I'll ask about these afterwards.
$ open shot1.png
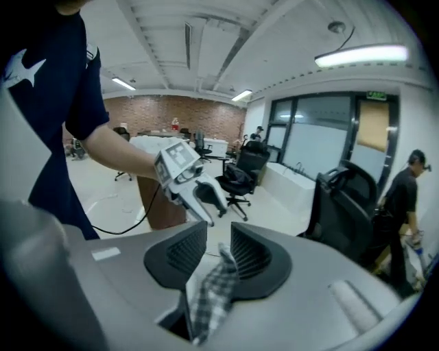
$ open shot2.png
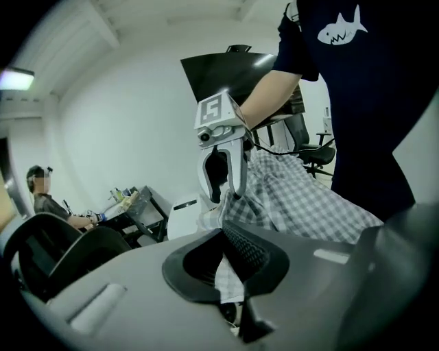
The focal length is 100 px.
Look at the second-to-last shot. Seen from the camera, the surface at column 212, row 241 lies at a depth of 1.10 m.
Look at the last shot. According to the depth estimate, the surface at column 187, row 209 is 1.02 m from the camera.
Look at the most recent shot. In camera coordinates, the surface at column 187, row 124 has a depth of 1.05 m.
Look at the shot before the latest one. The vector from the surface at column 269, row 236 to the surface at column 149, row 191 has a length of 0.92 m.
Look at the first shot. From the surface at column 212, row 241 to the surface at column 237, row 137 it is 4.32 m.
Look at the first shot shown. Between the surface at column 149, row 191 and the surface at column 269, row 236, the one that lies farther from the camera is the surface at column 149, row 191.
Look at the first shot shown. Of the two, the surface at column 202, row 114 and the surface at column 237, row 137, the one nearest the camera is the surface at column 202, row 114.
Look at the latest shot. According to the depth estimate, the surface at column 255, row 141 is 1.03 m from the camera.
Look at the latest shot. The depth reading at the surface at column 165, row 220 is 1.21 m.
